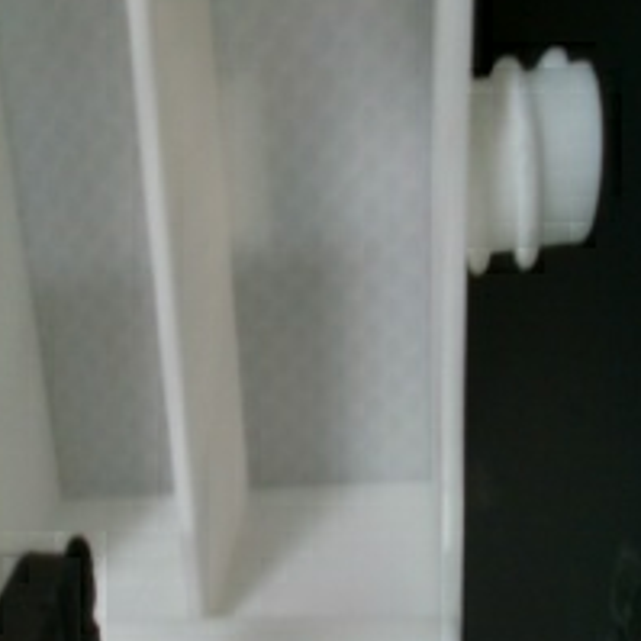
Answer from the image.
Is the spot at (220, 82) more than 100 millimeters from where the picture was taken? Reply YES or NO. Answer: YES
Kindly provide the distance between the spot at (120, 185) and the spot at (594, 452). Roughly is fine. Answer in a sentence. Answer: The spot at (120, 185) and the spot at (594, 452) sit about 146 millimeters from each other.
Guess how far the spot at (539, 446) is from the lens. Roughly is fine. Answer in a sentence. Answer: The depth of the spot at (539, 446) is 153 millimeters.
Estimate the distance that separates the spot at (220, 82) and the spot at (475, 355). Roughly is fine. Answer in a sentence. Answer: In the real scene, the spot at (220, 82) and the spot at (475, 355) are separated by 86 millimeters, point to point.
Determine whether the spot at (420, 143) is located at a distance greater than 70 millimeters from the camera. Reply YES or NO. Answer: YES
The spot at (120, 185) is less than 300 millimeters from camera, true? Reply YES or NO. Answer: YES
